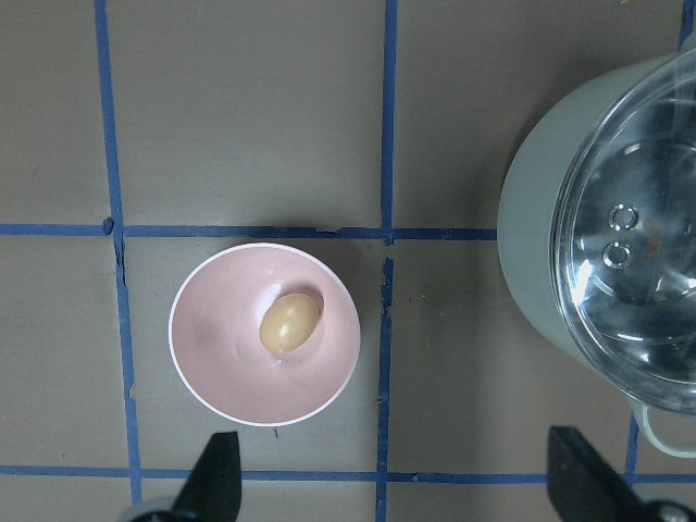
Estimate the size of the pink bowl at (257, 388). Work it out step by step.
True span ≈ 14.7 cm
Edge pixels: (169, 334), (359, 334)
Span in the image = 359 - 169 = 190 px
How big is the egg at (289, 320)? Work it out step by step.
True span ≈ 5.7 cm
Edge pixels: (265, 346), (312, 298)
Span in the image = √((312 - 265)² + (346 - 298)²) = 67 px
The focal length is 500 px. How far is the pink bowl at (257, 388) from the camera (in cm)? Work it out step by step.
Depth = focal length · true span / span in the image = 500 · 14.7 / 190 = 38.7 cm
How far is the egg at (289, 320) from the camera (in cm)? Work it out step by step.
Depth = focal length · true span / span in the image = 500 · 5.7 / 67 = 42.5 cm
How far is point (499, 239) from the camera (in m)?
0.417
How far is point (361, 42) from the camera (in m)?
0.413
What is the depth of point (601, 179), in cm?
38.8
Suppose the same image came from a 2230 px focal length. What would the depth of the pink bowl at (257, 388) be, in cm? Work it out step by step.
Depth = focal length · true span / span in the image = 2230 · 14.7 / 190 = 172.5 cm
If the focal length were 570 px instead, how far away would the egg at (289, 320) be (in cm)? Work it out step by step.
Depth = focal length · true span / span in the image = 570 · 5.7 / 67 = 48.5 cm
